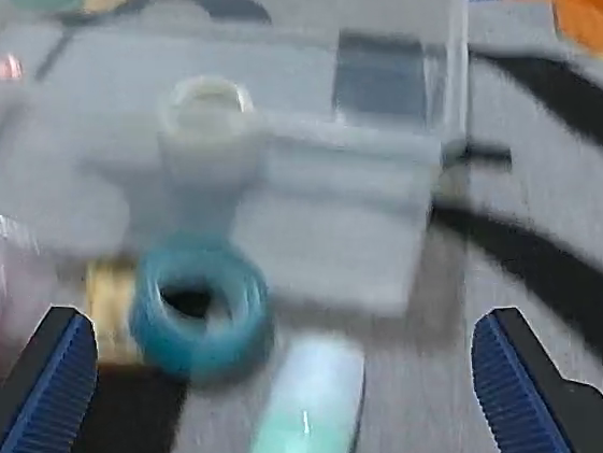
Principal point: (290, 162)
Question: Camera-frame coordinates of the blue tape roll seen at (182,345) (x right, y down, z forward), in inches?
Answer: (-1.0, 2.0, 6.9)

